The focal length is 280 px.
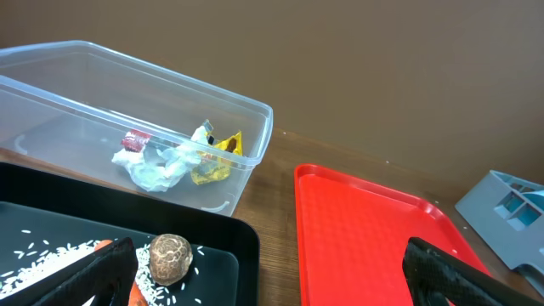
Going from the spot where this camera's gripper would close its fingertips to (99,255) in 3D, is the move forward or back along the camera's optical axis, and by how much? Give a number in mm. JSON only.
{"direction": "back", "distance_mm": 18}

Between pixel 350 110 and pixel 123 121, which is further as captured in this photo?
pixel 350 110

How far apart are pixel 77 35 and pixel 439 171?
34.06 inches

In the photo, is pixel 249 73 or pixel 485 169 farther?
pixel 485 169

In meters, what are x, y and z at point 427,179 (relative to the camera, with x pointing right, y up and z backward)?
(0.374, -0.063, -0.664)

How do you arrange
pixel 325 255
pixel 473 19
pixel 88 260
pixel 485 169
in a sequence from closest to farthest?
pixel 88 260
pixel 325 255
pixel 473 19
pixel 485 169

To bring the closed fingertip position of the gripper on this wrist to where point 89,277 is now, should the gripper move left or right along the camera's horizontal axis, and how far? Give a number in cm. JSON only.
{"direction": "left", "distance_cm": 4.7}

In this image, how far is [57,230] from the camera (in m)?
0.25

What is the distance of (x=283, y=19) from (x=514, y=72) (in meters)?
0.50

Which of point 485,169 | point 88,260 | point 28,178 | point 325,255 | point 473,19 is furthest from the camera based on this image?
point 485,169

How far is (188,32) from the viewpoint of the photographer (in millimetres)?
533

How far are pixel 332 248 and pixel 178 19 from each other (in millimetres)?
487

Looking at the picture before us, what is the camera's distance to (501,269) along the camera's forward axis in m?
0.45

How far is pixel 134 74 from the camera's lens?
423 millimetres

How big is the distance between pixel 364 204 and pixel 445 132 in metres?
0.33

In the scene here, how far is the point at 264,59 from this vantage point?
0.56m

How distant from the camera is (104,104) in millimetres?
438

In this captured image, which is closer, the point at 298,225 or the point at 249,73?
the point at 298,225

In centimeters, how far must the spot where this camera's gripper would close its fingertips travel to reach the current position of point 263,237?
25.0

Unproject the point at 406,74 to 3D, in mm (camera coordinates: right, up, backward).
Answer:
(281, 167, -576)

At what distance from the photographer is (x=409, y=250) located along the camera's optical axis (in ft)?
0.30

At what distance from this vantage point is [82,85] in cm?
41.4

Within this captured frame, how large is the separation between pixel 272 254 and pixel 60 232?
0.21m

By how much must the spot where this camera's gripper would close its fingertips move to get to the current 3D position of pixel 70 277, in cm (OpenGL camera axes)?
(-4.8, 0.4, 3.0)

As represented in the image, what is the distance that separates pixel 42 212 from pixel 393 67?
24.02 inches

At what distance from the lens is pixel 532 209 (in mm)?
454

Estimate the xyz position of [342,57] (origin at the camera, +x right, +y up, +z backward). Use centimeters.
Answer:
(14.3, 19.6, -55.8)
